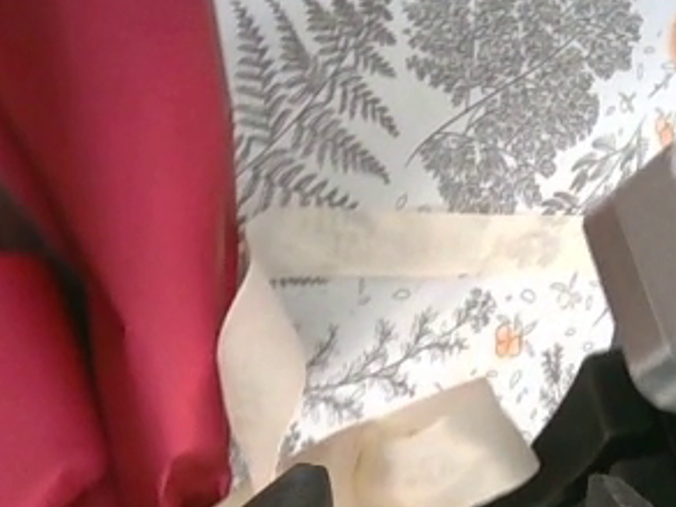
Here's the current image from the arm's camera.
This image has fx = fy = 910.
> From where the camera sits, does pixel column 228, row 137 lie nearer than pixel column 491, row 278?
yes
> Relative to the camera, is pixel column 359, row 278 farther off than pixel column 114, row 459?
yes
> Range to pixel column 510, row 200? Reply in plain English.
38.5 centimetres.
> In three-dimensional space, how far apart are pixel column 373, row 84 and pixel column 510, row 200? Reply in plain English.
Estimated: 8.2 centimetres.
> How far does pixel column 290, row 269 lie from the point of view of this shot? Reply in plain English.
That's 32.4 centimetres.
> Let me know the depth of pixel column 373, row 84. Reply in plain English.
34.3 centimetres from the camera.
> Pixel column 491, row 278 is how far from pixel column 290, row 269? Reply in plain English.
Just about 9.9 centimetres.
